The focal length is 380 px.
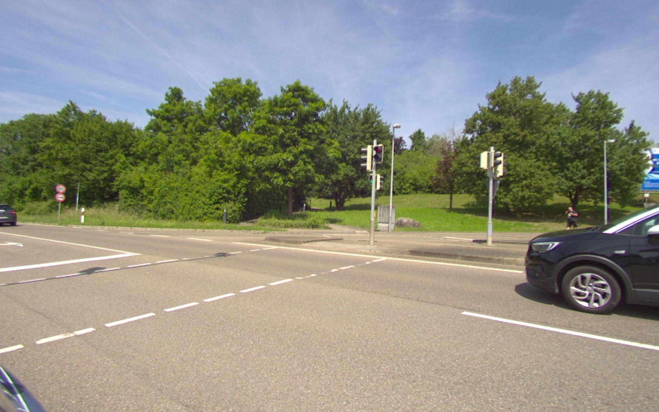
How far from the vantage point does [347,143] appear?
1621 inches

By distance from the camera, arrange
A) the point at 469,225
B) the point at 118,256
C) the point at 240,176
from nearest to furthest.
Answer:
the point at 118,256
the point at 469,225
the point at 240,176

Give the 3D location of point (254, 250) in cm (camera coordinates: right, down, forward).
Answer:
(-236, 136, 1168)

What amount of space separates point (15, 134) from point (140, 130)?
1017 inches

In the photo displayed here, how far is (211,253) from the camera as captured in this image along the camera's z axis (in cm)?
1100

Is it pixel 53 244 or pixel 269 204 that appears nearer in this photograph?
pixel 53 244

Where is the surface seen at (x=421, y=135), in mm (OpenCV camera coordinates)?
(18032, -13440, 74970)

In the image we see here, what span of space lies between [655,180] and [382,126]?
26.8 meters

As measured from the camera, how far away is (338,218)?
3261cm

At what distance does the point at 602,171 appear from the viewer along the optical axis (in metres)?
30.2

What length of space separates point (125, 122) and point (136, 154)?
518 cm

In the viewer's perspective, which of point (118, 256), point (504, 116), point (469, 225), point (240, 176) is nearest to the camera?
point (118, 256)

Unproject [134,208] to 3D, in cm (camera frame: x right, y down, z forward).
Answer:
(-1779, 24, 3367)

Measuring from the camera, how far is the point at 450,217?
108 ft

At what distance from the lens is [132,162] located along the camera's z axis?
124 ft

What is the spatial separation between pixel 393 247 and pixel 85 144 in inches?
1468

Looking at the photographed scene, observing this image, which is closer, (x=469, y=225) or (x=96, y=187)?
(x=469, y=225)

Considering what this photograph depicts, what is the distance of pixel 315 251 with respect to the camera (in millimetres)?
11669

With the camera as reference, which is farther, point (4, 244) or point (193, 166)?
point (193, 166)

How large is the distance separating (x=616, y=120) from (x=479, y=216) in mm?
12735

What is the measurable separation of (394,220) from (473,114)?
1673 cm

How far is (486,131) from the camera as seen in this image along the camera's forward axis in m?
33.5

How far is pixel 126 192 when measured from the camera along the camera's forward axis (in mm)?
34133
